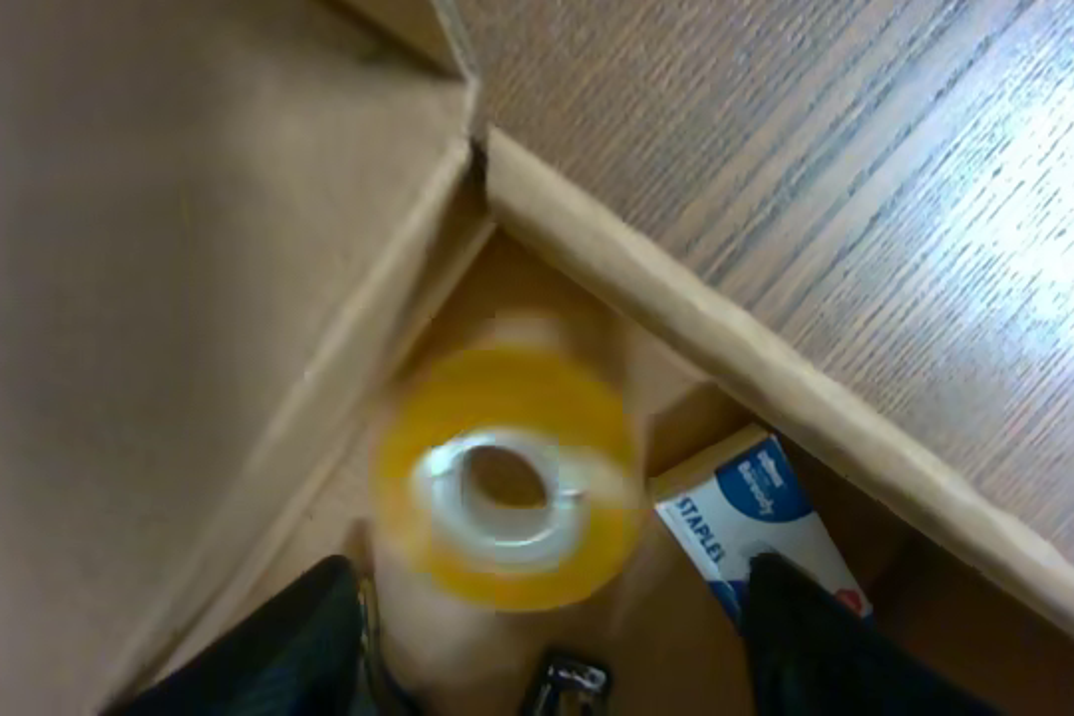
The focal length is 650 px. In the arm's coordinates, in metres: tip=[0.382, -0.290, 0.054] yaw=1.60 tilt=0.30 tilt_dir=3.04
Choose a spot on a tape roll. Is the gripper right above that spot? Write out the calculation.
Tape roll: pixel (508, 490)
Going straight down, the gripper lands at: (547, 490)
Offset right in the picture ~ -0.008 m
Offset up in the picture ~ -0.002 m
Picture right, in the arm's axes = (cos(yaw), sin(yaw)) = (cos(1.60), sin(1.60)) = (-0.029, 1.000)
Picture up, in the arm's axes = (-sin(yaw), cos(yaw)) = (-1.000, -0.029)
Move = offset right * picture right + offset up * picture up = -0.008 * (-0.029, 1.000) + (-0.002) * (-1.000, -0.029) = (0.002, -0.008) m
Target = tip + move = (0.382, -0.290) + (0.002, -0.008) = (0.384, -0.298) m
Distance to move = sqrt(0.002**2 + (-0.008)**2) = 0.008 m
Lined up (within 0.02 m)? 0.008 < 0.02, so yes
